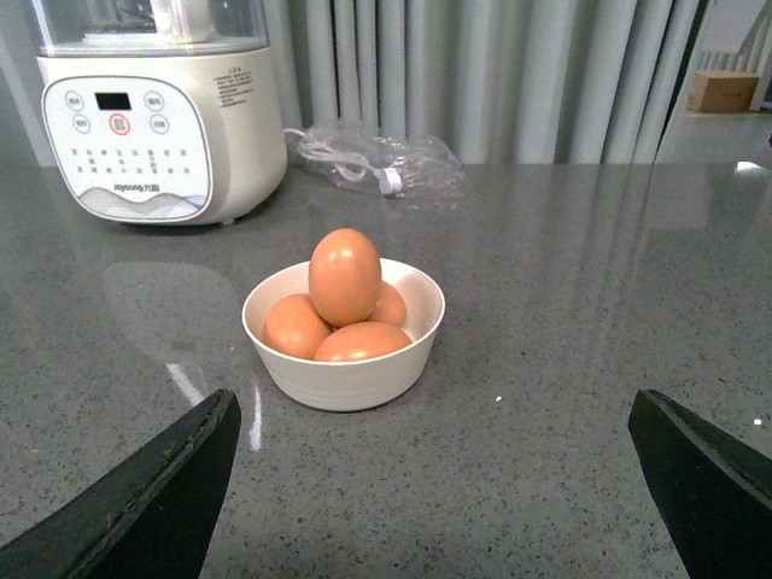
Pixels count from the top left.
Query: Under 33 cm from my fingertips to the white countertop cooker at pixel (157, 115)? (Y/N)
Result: N
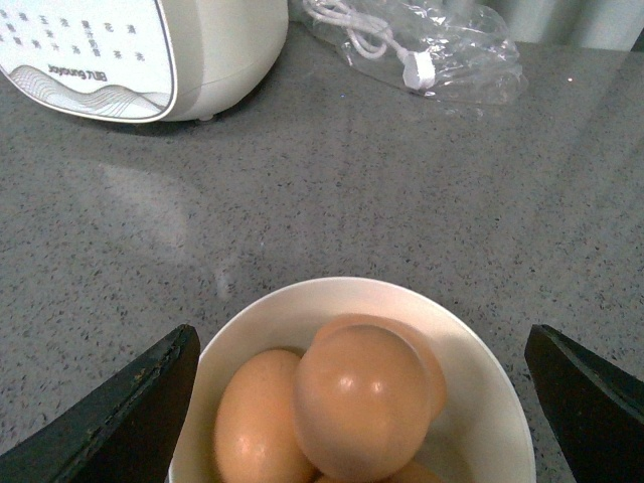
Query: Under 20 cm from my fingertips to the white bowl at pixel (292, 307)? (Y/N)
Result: Y
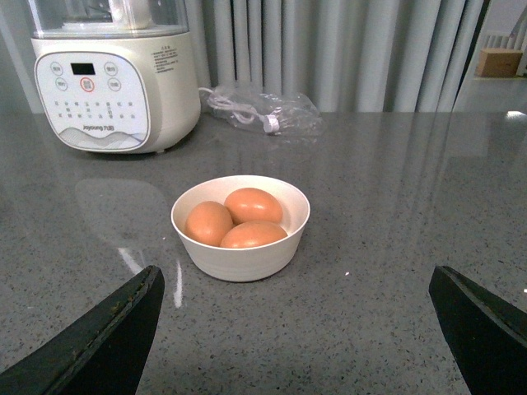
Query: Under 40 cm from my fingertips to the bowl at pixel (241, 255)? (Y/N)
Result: Y
